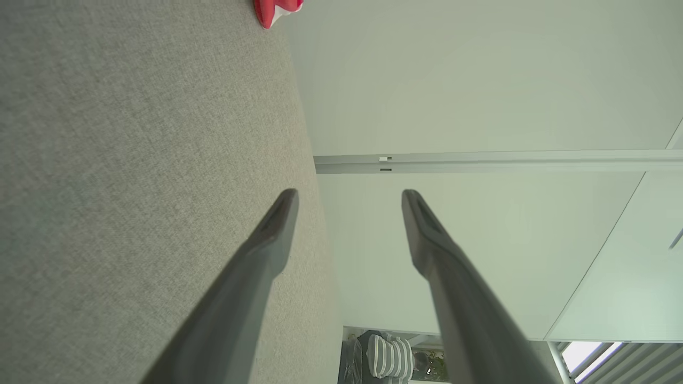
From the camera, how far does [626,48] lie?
512mm

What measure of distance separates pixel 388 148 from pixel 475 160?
24.5 centimetres

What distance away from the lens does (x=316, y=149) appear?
791mm

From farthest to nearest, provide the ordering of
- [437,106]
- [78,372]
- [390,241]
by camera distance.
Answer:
[390,241] > [437,106] > [78,372]

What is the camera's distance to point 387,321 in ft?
4.150

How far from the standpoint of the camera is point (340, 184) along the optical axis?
85.7cm

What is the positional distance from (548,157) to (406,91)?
424 millimetres

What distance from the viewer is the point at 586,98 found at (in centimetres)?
58.4

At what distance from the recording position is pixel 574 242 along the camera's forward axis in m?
0.831

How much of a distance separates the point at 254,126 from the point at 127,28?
0.121m

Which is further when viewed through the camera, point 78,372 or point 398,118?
point 398,118

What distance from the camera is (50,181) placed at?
0.326 ft

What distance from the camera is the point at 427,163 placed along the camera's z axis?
30.00 inches

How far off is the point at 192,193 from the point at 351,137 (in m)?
0.610

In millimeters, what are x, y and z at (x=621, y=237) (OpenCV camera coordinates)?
(896, 172, 791)

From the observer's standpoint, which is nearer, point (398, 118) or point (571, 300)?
point (398, 118)

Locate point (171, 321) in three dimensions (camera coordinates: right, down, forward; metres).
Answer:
(-0.103, 0.084, 0.155)

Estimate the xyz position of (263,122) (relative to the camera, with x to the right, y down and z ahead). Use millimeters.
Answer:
(-76, -60, 258)

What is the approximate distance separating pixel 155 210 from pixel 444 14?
64.3 centimetres

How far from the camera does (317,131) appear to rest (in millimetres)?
754

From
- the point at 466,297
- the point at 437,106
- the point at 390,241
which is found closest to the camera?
the point at 466,297

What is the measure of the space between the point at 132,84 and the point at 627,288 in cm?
147.4

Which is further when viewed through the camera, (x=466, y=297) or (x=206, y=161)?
(x=206, y=161)
